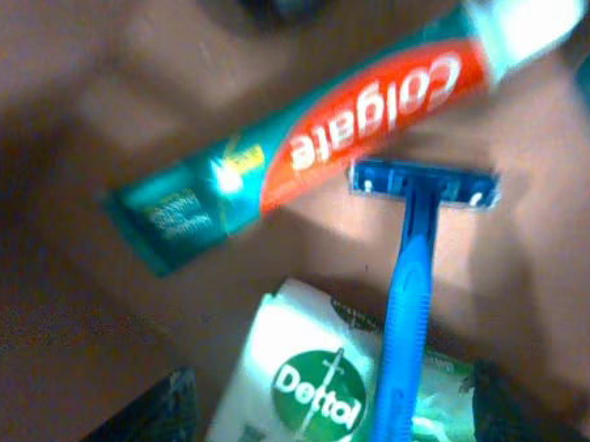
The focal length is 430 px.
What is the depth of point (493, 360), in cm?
14.0
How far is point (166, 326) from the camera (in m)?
0.158
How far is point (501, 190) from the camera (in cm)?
12.6
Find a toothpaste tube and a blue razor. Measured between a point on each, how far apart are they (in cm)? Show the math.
Toothpaste tube: pixel (178, 211), depth ≈ 13.3 cm
Blue razor: pixel (428, 185), depth ≈ 11.9 cm
Offset across the image ≈ 7.5 cm
Depth offset = 13.3 − 11.9 = 1.4 cm
Distance = √(offset across the image² + depth offset²) = √(7.5² + 1.4²) = 7.6 cm
